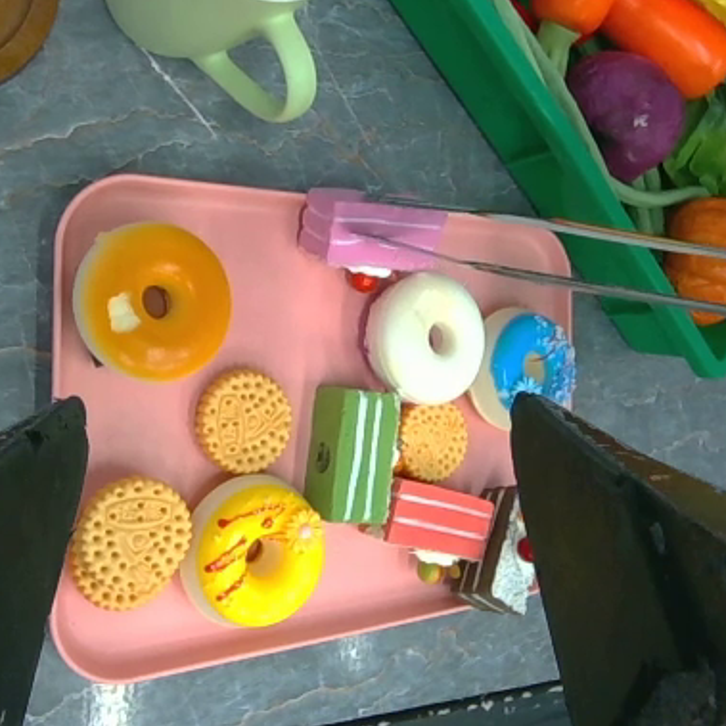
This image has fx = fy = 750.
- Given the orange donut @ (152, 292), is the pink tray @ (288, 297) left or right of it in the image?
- right
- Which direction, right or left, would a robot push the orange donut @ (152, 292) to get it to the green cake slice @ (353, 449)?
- right
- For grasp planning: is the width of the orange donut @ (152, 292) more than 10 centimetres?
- no
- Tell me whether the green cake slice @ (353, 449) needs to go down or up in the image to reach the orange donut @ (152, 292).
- up
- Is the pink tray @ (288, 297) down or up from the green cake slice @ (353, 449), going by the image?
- up
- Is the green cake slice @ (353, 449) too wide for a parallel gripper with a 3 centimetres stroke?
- yes
